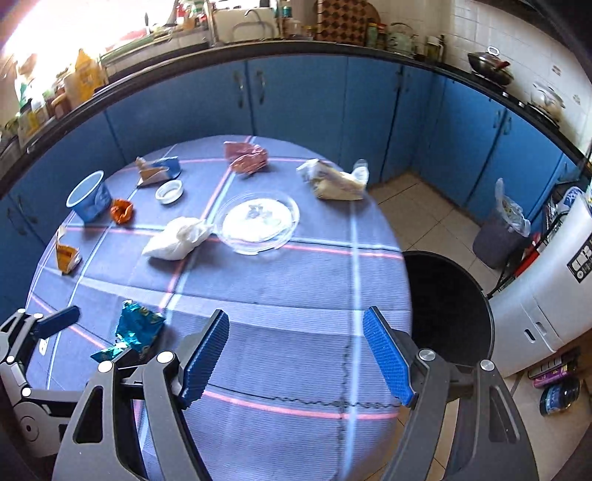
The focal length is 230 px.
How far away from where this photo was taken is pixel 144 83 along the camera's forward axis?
0.323 metres

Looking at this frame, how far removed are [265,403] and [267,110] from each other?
26.96 inches

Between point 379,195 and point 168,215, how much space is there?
117.0cm

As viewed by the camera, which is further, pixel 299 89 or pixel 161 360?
pixel 299 89

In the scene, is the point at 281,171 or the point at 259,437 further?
the point at 281,171

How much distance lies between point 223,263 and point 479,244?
126.5 centimetres

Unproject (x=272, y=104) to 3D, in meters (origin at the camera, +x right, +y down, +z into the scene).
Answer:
(-0.068, -0.431, 0.566)

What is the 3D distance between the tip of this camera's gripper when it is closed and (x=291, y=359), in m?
0.054

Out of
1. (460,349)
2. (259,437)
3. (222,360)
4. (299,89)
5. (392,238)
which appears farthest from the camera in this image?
(299,89)

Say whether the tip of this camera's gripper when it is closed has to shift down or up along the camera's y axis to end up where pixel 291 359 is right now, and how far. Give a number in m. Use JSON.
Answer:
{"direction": "down", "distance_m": 0.045}

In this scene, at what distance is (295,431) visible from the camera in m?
0.123

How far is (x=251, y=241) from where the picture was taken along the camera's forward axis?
0.746 ft

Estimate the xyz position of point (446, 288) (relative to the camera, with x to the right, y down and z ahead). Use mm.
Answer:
(250, 62, 313)

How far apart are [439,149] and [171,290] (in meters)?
1.456

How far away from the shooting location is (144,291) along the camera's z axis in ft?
0.629

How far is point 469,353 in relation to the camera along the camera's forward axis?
0.245m

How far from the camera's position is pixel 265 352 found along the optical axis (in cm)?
16.2

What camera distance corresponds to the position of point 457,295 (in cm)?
29.6

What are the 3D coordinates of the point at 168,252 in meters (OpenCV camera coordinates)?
(-0.125, 0.001, 0.199)

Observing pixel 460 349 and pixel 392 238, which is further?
pixel 460 349

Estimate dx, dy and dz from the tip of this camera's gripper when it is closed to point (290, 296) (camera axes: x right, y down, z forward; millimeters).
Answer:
(-5, 1, 62)

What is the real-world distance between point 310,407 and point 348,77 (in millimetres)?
891

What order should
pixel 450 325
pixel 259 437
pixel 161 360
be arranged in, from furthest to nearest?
pixel 450 325
pixel 259 437
pixel 161 360

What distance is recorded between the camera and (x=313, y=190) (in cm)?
25.1

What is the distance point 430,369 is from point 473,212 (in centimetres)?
145.5

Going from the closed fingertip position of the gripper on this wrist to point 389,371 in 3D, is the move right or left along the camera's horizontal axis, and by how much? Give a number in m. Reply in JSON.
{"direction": "right", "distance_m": 0.037}

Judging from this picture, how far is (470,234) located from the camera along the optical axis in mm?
1034
